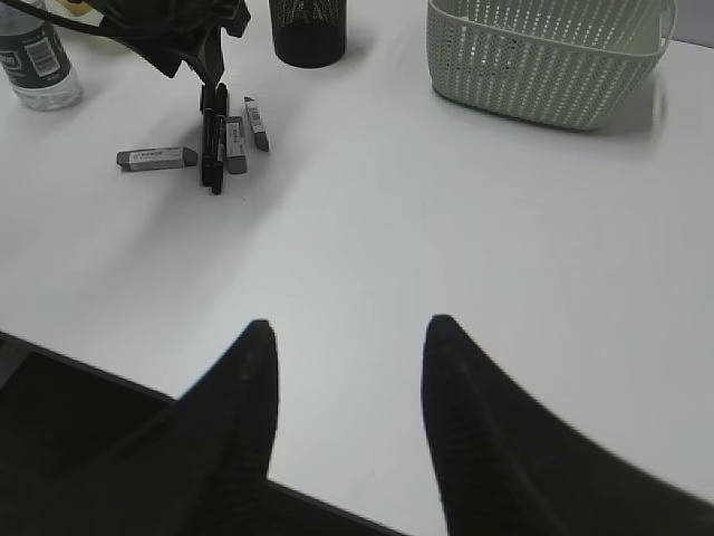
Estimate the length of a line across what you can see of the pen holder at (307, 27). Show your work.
Real span ≈ 7.3 cm
Opposite edges: (272, 34), (346, 34)
Span in pixels = 346 - 272 = 74 px
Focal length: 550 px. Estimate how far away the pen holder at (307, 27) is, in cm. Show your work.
Distance from the camera = focal length * real span / span in pixels = 550 * 7.3 / 74 = 54.3 cm
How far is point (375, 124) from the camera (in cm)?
50.3
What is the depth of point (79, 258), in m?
0.40
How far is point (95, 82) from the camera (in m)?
0.53
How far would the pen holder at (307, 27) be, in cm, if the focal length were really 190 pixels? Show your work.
Distance from the camera = focal length * real span / span in pixels = 190 * 7.3 / 74 = 18.7 cm
